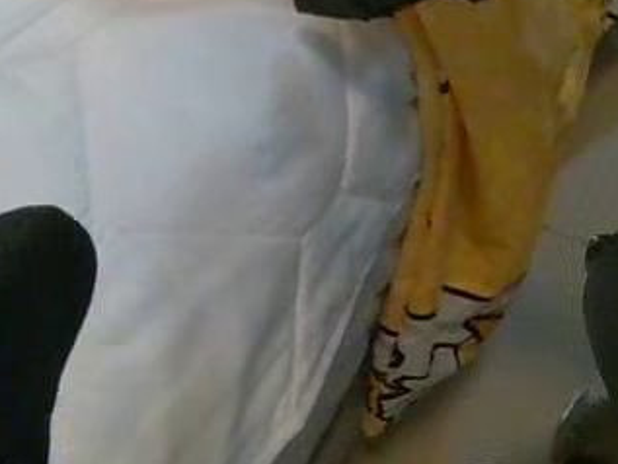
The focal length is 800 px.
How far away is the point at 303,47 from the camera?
352 mm

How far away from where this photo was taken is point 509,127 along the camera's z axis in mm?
442

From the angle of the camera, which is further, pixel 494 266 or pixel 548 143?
pixel 494 266

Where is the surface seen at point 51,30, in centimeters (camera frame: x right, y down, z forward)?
(-11.0, -8.6, 33.3)

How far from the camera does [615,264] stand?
99mm

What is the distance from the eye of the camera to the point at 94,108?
0.32m

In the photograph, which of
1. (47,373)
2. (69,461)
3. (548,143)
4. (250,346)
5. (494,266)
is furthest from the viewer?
(494,266)

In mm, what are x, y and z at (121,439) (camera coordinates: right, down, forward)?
(-67, 74, 286)

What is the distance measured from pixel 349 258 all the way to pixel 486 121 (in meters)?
0.12

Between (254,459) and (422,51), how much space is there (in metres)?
0.21

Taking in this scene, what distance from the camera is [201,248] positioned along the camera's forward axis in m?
0.31

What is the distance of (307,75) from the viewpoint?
0.35 meters

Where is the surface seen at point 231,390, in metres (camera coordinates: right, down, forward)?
(-0.031, 0.063, 0.320)

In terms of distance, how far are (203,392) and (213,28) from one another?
154mm

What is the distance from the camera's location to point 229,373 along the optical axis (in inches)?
12.51

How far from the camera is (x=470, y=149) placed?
44.8cm

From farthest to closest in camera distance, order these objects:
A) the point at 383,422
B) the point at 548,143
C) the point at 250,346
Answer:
1. the point at 383,422
2. the point at 548,143
3. the point at 250,346

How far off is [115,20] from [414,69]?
148 millimetres

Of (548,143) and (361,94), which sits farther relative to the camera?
(548,143)

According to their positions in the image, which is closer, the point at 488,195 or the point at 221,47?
the point at 221,47

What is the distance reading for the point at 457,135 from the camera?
1.426 ft

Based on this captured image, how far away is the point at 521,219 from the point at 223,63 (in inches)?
9.79

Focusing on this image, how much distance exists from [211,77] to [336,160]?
68mm
